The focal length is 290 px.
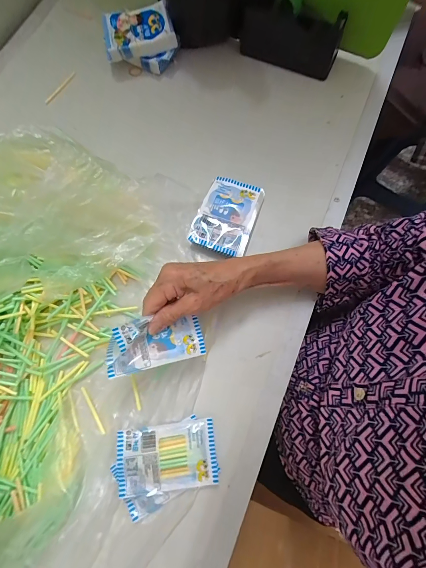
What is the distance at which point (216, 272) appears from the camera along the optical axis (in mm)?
305

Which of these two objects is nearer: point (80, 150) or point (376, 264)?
point (80, 150)

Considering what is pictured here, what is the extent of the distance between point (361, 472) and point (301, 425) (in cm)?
11.9

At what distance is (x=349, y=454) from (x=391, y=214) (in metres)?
1.10

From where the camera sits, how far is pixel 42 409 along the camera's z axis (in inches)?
13.31

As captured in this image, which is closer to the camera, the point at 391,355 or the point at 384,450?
the point at 384,450

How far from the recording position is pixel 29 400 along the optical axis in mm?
338

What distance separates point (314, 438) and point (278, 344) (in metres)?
0.12

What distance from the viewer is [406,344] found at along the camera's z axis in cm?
25.7

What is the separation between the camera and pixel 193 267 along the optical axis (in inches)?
12.04

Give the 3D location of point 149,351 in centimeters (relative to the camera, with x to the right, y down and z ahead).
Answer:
(-6.8, 7.2, 31.3)

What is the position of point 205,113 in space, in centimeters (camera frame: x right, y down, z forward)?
(-1.4, -31.6, 54.3)

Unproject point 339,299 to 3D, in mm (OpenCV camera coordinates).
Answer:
(155, 19, 360)

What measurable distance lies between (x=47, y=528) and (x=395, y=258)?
452mm

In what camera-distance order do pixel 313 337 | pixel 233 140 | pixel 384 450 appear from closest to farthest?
pixel 384 450 < pixel 313 337 < pixel 233 140

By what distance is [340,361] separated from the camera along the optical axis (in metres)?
0.33

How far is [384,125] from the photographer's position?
745 mm

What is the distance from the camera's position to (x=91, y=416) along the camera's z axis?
33.9cm

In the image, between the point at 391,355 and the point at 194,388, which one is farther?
the point at 194,388

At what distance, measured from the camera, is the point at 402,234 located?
1.056 ft

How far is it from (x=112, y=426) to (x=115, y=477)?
50 mm

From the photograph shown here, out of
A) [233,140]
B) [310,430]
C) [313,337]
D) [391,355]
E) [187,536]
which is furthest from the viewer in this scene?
[233,140]

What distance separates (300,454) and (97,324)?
0.30 metres
